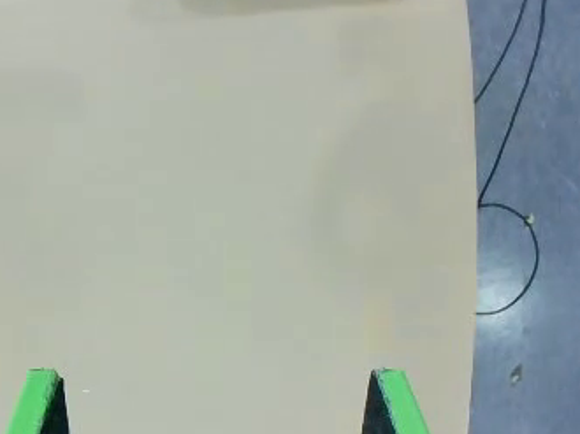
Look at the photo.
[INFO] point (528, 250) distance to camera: 131 cm
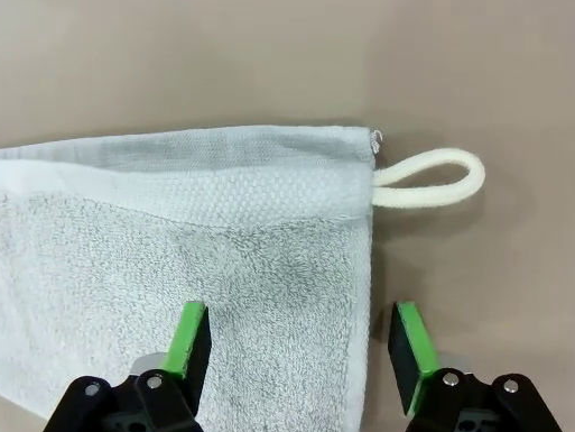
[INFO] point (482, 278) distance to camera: 14 cm
